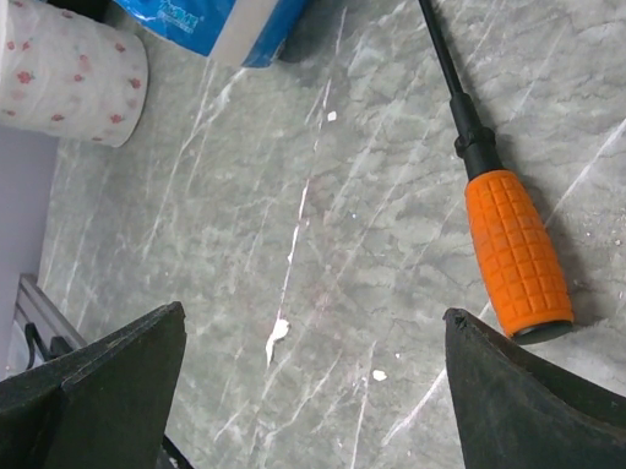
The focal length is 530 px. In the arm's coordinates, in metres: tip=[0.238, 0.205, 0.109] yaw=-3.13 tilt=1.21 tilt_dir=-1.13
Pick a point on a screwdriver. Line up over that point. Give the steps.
Screwdriver: at (522, 273)
Going straight down, the gripper lands at: (499, 320)
Offset right in the picture ≈ 0.025 m
Offset up in the picture ≈ 0.015 m
Picture right, in the arm's axes = (cos(yaw), sin(yaw)) = (cos(-3.13), sin(-3.13)) = (-1.000, -0.012)
Picture up, in the arm's axes = (-sin(yaw), cos(yaw)) = (0.012, -1.000)
Move = offset right × picture right + offset up × picture up = 0.025 × (-1.000, -0.012) + 0.015 × (0.012, -1.000) = (-0.025, -0.015) m
Goal = tip + move = (0.238, 0.205) + (-0.025, -0.015) = (0.213, 0.190) m
Distance to move = √((-0.025)² + (-0.015)²) = 0.029 m
Lined up before the move (within 0.02 m)? 0.029 ≥ 0.02, so no
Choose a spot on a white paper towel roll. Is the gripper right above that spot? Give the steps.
White paper towel roll: at (64, 67)
Going straight down, the gripper lands at: (499, 320)
Offset right in the picture ≈ -0.333 m
Offset up in the picture ≈ 0.206 m
Picture right, in the arm's axes = (cos(yaw), sin(yaw)) = (cos(-3.13), sin(-3.13)) = (-1.000, -0.012)
Picture up, in the arm's axes = (-sin(yaw), cos(yaw)) = (0.012, -1.000)
Move = offset right × picture right + offset up × picture up = -0.333 × (-1.000, -0.012) + 0.206 × (0.012, -1.000) = (0.335, -0.202) m
Goal = tip + move = (0.238, 0.205) + (0.335, -0.202) = (0.573, 0.003) m
Distance to move = √(0.335² + (-0.202)²) = 0.391 m
Lined up (within 0.02 m)? 0.391 ≥ 0.02, so no
